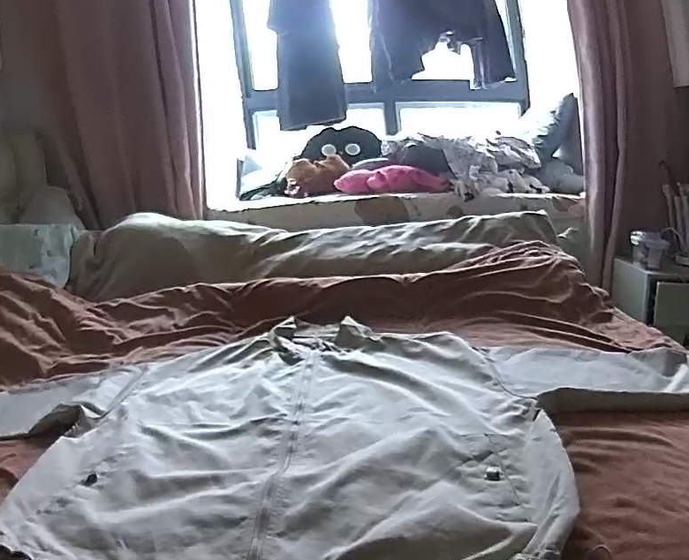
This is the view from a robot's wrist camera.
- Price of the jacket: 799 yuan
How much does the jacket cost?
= The jacket costs 799 yuan.
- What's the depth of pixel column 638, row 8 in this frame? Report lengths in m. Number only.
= 1.82
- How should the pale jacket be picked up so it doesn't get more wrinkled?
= Hold it gently by both shoulders and lift it evenly so the fabric hangs straight.
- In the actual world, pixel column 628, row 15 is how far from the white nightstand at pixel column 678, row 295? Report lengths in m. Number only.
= 1.11
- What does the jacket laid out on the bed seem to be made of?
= It seems to be made of a thin woven fabric.
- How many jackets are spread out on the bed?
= Just one
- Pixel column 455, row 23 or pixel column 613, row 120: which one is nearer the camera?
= pixel column 613, row 120
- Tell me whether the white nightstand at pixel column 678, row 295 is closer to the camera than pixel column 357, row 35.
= yep
